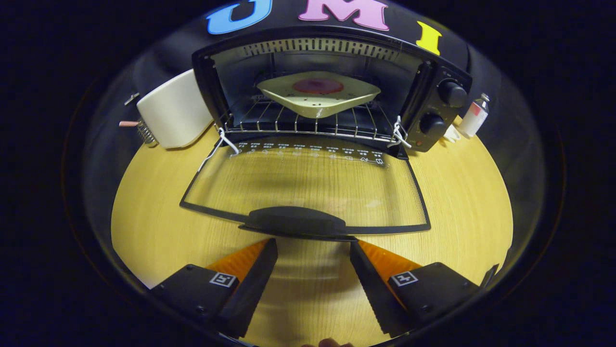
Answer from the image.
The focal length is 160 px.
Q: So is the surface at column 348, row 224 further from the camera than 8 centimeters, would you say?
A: Yes
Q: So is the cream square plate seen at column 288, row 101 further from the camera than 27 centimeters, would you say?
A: No
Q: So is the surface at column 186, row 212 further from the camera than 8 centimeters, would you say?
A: Yes
